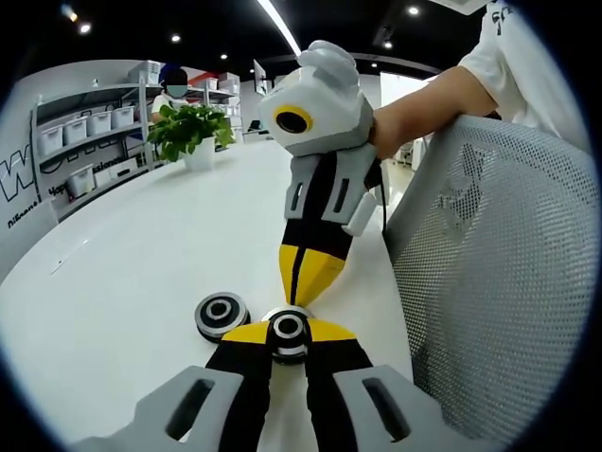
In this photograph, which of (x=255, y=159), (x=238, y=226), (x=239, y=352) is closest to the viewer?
(x=239, y=352)

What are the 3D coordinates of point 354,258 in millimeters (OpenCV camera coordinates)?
(59, 35, 214)

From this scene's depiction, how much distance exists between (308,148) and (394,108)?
120mm

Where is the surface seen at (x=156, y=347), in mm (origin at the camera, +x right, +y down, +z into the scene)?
(-117, 99, 109)

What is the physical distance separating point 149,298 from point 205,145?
2.286 ft

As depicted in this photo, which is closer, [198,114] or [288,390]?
[288,390]

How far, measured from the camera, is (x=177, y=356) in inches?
4.18

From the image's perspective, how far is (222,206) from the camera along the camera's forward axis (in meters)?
0.358

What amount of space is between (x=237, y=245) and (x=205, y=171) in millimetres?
574

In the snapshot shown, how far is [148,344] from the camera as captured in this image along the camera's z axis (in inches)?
4.27

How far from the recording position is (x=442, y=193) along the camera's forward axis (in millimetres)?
182

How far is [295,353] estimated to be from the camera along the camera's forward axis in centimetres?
10.8

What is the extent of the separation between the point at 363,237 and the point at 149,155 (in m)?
2.693

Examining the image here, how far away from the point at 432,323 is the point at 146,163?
3.078 meters

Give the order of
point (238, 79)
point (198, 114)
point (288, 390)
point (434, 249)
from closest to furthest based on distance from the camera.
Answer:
1. point (288, 390)
2. point (434, 249)
3. point (198, 114)
4. point (238, 79)

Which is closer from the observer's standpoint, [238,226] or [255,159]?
[238,226]

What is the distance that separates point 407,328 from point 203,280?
0.210 m

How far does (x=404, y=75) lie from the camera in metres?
4.028

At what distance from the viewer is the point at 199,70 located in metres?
2.907

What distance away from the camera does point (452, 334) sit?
11.0 centimetres

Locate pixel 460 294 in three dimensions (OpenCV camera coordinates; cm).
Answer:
(13.8, 5.8, 12.4)

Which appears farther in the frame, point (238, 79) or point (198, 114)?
point (238, 79)

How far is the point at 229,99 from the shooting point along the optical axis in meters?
3.828
